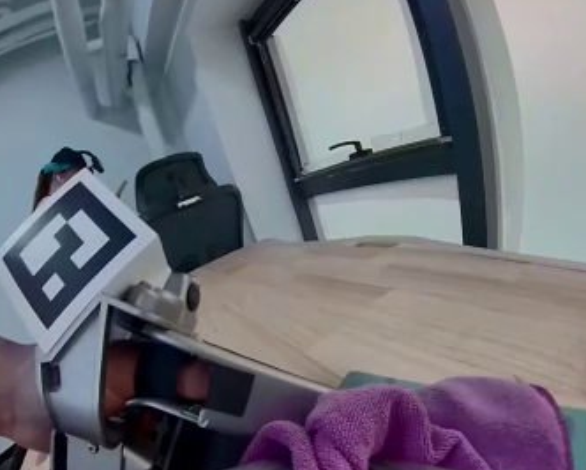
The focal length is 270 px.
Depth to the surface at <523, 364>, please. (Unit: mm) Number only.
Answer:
136
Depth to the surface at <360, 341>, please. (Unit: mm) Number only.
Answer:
243
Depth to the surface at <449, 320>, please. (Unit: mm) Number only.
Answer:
224
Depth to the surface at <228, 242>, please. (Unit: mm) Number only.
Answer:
1260
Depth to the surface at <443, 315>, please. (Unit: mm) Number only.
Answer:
235
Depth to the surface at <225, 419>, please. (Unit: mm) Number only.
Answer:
89
